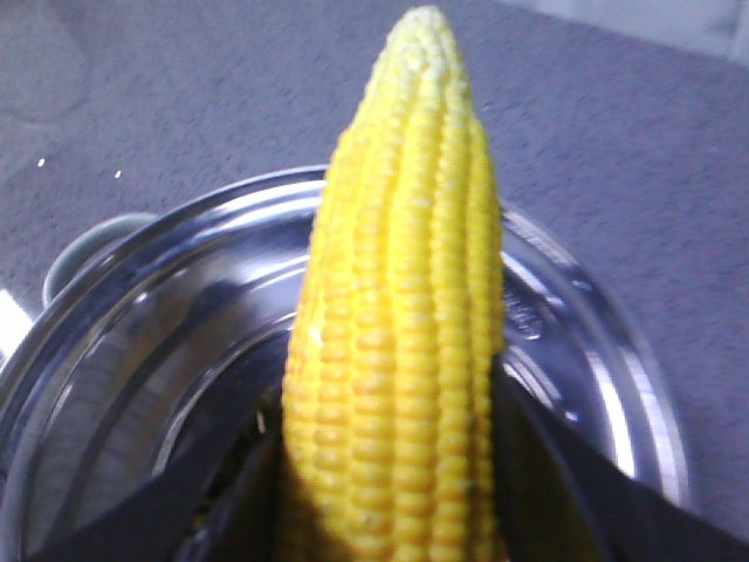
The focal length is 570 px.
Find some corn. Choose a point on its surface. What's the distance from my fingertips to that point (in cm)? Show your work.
Where the fingertips would meet: pixel (385, 425), depth ≈ 11.7 cm
Corn: pixel (396, 336), depth ≈ 10.1 cm
Forward = object depth - fingertip depth = 10.1 - 11.7 = -1.6 cm
Right of the fingertips ≈ 0.1 cm
Down from the fingertips ≈ -2.0 cm
Total distance = sqrt(forward^2 + right^2 + down^2) = sqrt((-1.6)^2 + 0.1^2 + (-2.0)^2) = 2.6 cm
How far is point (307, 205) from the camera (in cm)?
26.8
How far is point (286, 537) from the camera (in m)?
0.097
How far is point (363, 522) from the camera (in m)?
0.091
